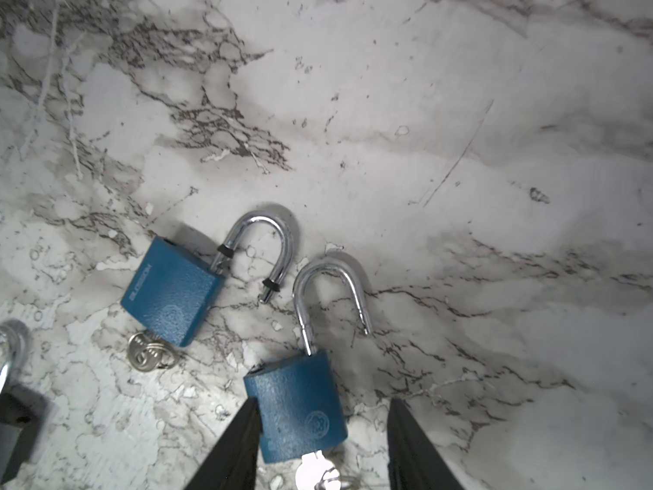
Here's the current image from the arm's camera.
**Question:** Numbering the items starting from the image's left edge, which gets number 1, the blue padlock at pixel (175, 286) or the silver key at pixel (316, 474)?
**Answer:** The blue padlock.

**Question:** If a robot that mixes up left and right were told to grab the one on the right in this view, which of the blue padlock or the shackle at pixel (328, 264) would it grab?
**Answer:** The blue padlock.

